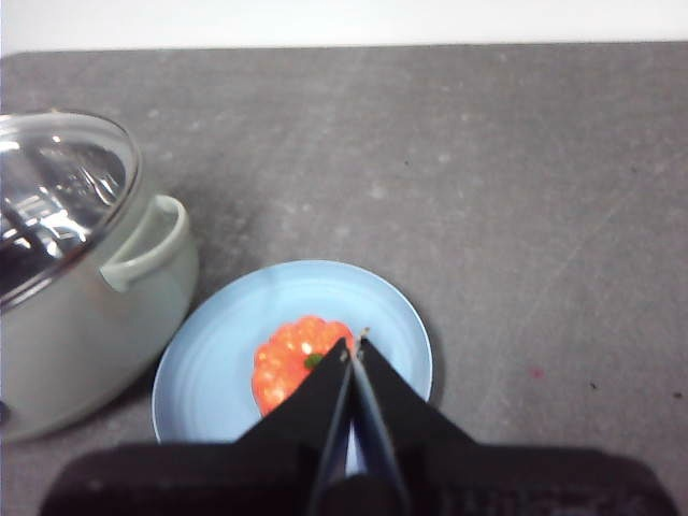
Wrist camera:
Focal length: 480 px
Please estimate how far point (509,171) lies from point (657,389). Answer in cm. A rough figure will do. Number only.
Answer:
25
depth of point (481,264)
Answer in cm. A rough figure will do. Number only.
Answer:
42
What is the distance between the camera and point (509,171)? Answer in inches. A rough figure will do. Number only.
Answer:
20
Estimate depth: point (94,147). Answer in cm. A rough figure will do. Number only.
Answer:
41
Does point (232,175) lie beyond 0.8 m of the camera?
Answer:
No.
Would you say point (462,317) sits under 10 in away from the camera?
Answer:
No.
